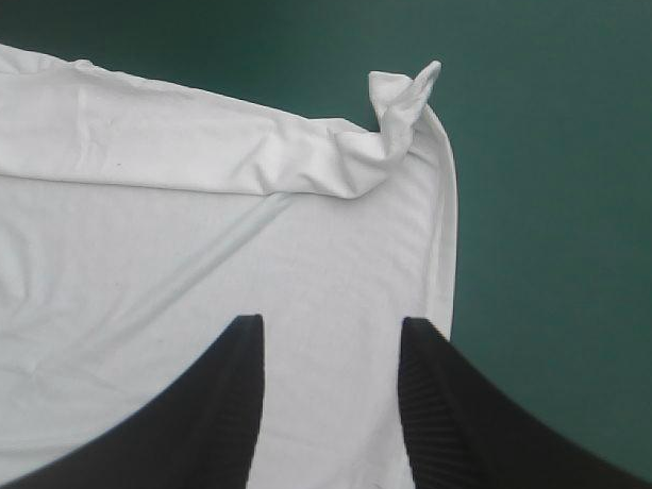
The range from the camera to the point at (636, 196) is 40 cm.
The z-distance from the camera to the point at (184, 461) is 7 cm.
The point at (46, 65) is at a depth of 50 cm.
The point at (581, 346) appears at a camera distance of 38 cm.
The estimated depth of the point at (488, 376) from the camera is 38 cm.
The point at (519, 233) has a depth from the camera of 41 cm.
